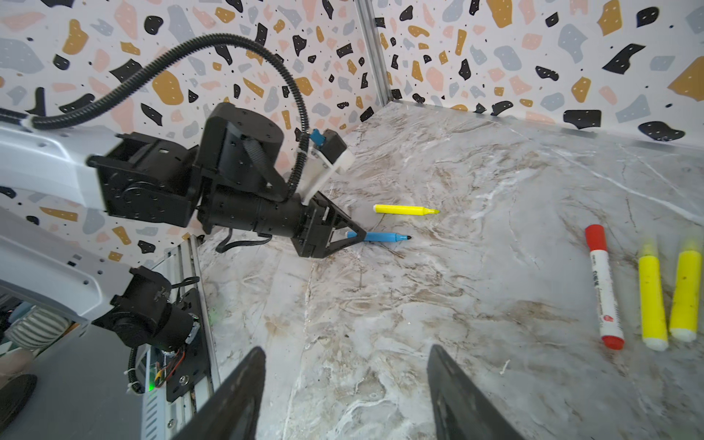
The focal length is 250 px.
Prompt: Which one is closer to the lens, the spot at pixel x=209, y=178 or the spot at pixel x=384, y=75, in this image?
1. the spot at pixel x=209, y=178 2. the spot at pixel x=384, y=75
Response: 1.

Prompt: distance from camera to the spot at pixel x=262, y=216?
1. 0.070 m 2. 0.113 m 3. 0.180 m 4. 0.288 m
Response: 4.

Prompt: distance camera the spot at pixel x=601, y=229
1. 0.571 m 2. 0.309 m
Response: 2.

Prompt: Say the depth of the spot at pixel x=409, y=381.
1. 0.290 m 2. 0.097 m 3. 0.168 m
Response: 1.

